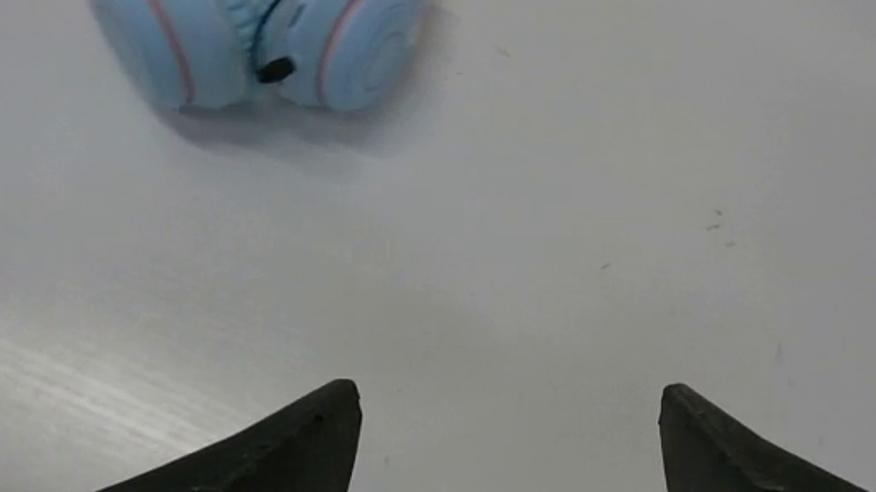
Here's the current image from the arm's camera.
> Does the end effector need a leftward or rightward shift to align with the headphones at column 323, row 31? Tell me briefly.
Going by the photo, left.
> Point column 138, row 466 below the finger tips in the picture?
Yes.
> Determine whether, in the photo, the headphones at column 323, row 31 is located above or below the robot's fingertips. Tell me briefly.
The headphones at column 323, row 31 appears above the robot's fingertips in the photo.
